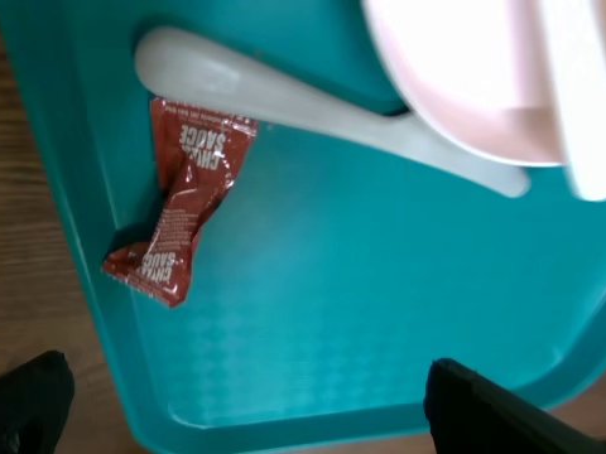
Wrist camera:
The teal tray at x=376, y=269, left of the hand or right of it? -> For the teal tray at x=376, y=269, it's right.
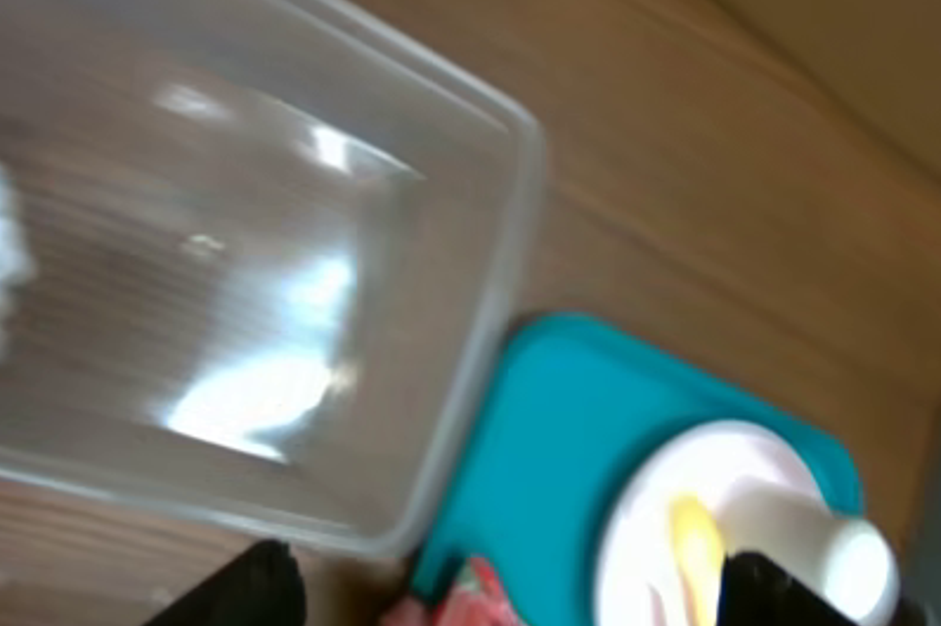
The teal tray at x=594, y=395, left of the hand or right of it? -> For the teal tray at x=594, y=395, it's right.
